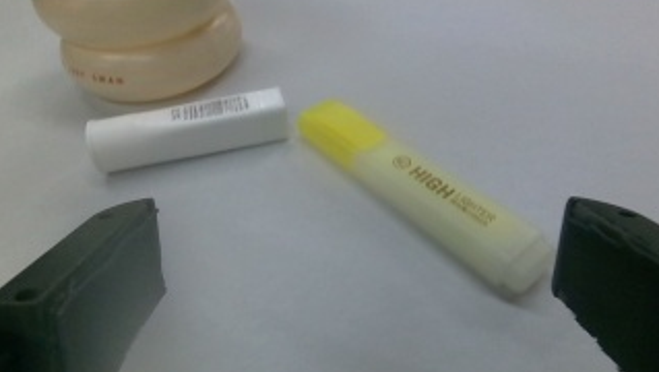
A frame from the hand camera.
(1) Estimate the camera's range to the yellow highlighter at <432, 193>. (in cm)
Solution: 16.7 centimeters
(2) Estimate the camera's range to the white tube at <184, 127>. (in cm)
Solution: 19.5 centimeters
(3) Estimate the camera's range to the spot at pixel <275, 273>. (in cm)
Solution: 16.1 centimeters
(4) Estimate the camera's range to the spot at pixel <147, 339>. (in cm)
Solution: 14.5 centimeters
